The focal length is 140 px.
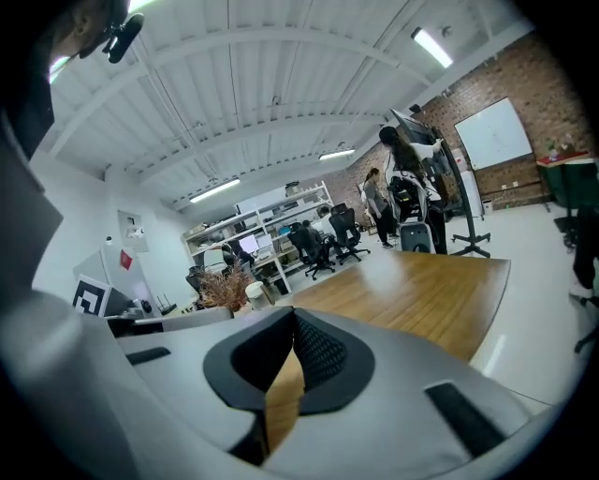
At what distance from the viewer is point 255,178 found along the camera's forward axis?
320.8 cm

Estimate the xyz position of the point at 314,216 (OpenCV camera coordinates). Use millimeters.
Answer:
(364, -621, 3597)

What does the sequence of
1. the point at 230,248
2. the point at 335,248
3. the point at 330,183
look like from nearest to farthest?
the point at 230,248 → the point at 335,248 → the point at 330,183

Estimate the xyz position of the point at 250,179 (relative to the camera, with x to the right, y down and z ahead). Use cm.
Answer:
(-119.1, -146.1, 315.9)

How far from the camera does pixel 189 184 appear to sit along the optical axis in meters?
2.39

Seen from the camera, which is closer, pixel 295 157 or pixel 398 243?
pixel 398 243

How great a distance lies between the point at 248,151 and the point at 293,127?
0.97 m

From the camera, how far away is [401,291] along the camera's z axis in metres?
0.34

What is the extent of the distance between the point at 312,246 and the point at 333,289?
1855mm

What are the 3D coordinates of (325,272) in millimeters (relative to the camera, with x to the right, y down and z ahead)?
(465, 587, 2536)

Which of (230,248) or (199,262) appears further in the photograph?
(199,262)

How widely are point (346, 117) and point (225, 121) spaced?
2163 millimetres

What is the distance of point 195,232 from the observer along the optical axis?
2.78 meters

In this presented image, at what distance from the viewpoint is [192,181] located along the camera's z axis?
2.37m

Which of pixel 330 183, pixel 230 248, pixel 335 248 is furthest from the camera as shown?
pixel 330 183

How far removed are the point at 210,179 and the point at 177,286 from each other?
1914mm

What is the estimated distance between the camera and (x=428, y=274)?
0.34m

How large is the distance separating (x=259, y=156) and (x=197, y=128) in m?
1.42

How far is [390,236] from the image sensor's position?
253.3 centimetres

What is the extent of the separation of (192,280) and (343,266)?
264.0cm

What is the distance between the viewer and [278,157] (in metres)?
3.00

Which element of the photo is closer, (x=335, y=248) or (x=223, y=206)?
(x=335, y=248)

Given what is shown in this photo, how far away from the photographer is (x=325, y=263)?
2701 mm
